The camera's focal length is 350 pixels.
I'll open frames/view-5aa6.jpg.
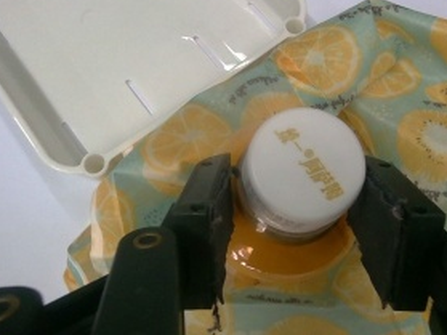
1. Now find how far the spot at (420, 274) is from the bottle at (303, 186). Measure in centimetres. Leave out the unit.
3
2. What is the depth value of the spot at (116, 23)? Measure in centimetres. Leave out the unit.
29
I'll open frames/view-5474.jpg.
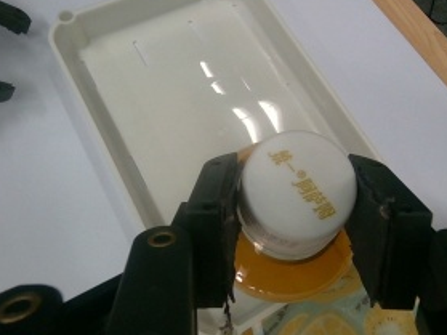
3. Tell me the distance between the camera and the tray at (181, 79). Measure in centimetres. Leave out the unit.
36
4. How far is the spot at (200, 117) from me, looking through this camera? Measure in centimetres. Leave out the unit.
34
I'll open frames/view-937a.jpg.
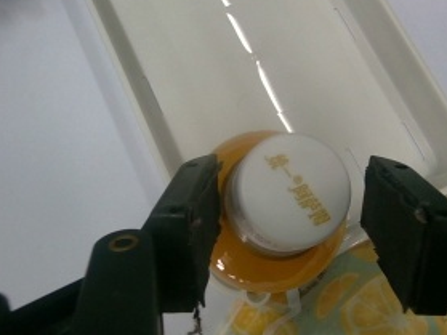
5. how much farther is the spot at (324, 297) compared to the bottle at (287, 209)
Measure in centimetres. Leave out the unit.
9
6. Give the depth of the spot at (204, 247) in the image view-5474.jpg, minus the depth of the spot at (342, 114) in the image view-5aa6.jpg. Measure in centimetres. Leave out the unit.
-15
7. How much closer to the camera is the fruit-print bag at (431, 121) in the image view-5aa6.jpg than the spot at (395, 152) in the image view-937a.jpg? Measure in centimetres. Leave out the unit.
7
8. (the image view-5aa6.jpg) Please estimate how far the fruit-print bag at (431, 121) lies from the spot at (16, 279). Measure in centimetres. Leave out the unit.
28
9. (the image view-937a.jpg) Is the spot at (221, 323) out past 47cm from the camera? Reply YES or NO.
NO.
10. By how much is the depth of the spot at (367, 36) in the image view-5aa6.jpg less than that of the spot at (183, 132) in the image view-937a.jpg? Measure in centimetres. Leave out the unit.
6
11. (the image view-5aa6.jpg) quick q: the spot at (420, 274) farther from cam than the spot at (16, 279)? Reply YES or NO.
NO.
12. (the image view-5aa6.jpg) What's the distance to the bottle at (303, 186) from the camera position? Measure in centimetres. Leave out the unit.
9
